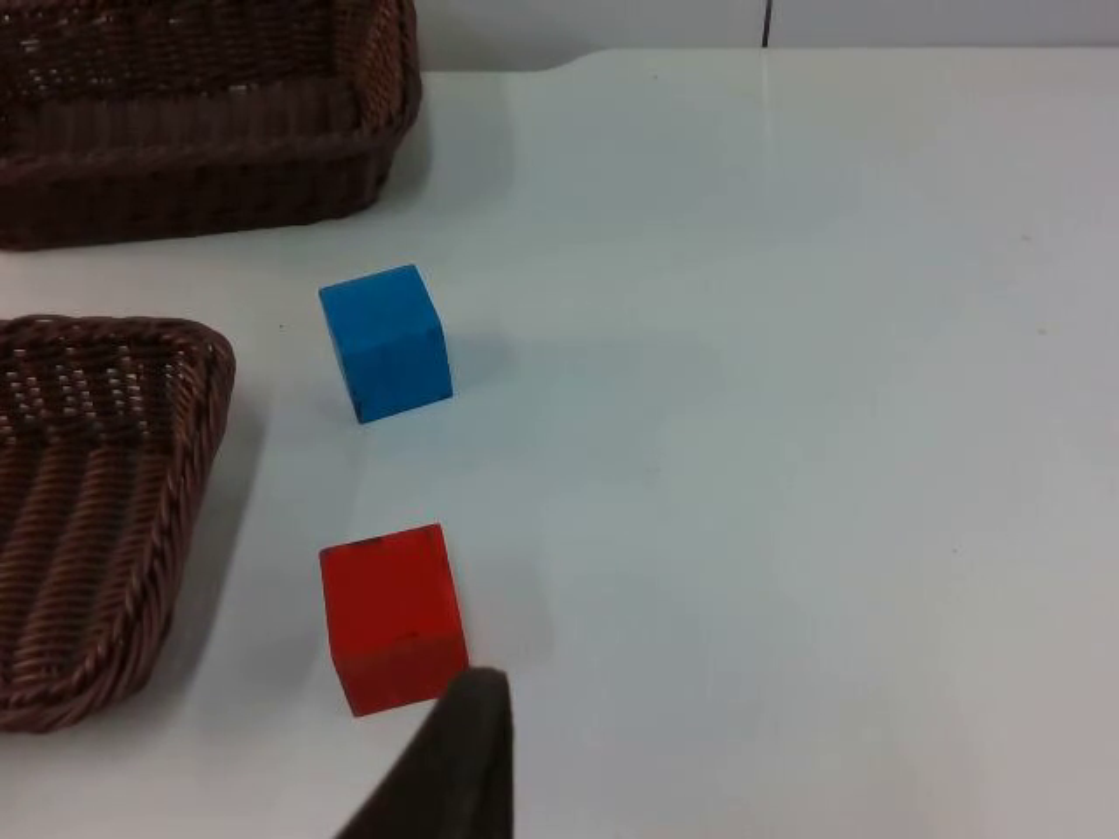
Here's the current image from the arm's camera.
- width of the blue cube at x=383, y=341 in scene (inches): 1.9
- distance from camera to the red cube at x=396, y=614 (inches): 15.3
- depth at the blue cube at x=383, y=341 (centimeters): 48.0
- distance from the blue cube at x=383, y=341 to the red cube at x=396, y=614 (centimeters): 14.3
